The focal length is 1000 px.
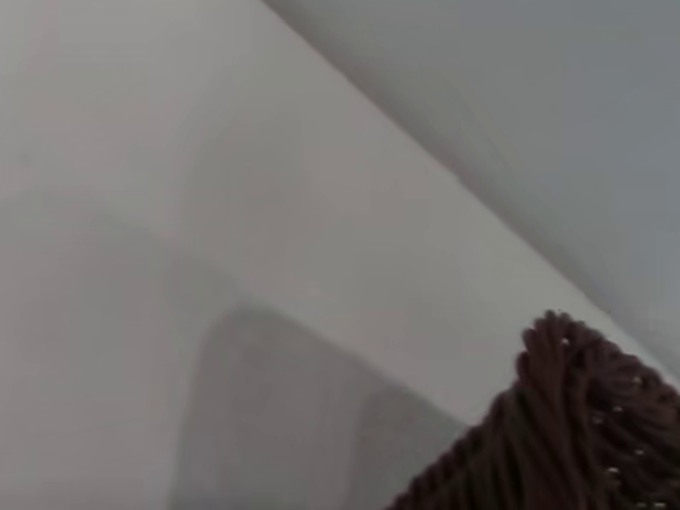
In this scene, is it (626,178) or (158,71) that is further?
(626,178)

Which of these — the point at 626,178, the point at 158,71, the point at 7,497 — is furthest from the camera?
the point at 626,178

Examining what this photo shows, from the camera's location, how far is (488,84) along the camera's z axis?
0.41 metres

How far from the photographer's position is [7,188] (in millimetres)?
255

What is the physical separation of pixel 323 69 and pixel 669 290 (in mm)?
222

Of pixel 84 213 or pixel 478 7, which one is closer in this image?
pixel 84 213

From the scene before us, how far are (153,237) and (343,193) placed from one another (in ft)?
0.33

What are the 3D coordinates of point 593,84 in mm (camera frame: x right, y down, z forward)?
(100, -68, 397)

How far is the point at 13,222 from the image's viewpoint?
25.3 centimetres

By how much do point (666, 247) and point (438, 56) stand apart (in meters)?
0.16

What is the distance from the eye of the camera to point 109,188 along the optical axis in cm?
28.1

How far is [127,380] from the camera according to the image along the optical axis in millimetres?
262

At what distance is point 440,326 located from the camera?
389mm

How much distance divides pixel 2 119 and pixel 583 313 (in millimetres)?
328

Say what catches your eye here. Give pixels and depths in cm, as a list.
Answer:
- table (46, 359): 24.6 cm

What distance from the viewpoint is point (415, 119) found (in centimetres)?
42.9

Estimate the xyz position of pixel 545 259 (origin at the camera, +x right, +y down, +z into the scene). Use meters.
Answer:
(0.102, 0.002, 0.497)

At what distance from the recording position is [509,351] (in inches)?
16.80
